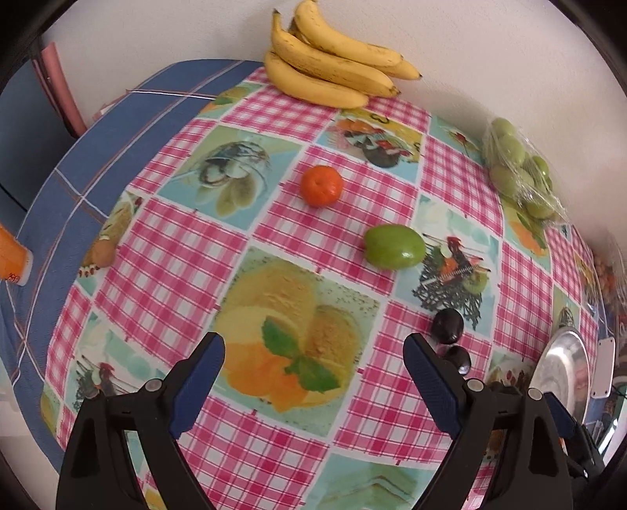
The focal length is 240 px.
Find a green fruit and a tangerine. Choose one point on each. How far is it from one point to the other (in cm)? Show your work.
Green fruit: at (392, 246), depth ~ 17.0 cm
Tangerine: at (321, 183), depth ~ 18.6 cm
Gap across the image ~ 7.4 cm
Depth gap = 18.6 - 17.0 = 1.6 cm
Straight-line distance = sqrt(gap across the image**2 + depth gap**2) = sqrt(7.4**2 + 1.6**2) = 7.6 cm
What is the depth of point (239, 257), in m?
0.188
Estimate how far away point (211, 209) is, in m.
0.200
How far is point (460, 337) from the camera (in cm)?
16.5
